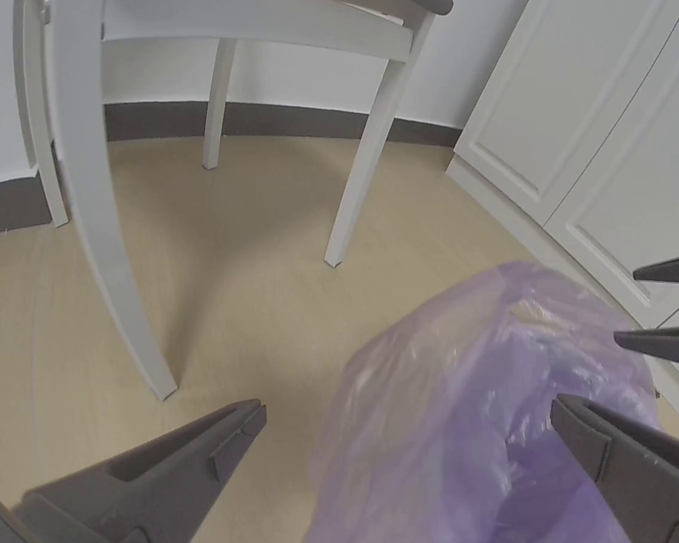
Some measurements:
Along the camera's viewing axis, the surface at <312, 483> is 31 cm out.
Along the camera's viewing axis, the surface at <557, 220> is 67 cm out.
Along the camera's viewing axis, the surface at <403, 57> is 30 cm out.
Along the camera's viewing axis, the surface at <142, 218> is 51 cm out.
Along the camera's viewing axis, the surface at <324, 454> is 34 cm out.
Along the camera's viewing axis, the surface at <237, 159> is 72 cm out.
